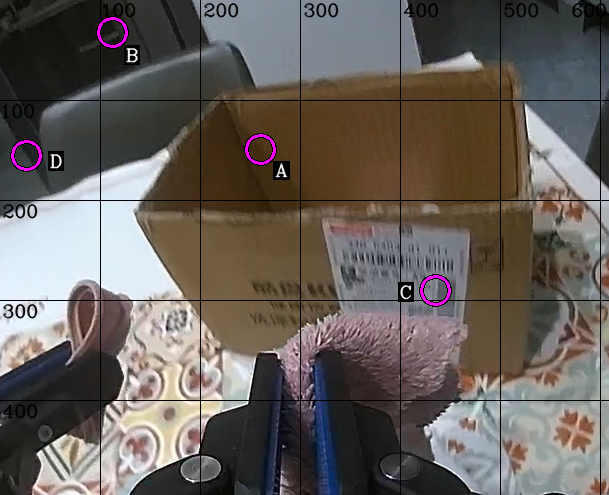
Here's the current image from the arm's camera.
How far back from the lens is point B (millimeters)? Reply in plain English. That's 3034 mm.
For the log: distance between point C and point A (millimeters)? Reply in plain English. roughly 210 mm
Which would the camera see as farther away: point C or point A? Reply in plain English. Point A is further.
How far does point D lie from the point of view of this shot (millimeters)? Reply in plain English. Close to 1663 mm.
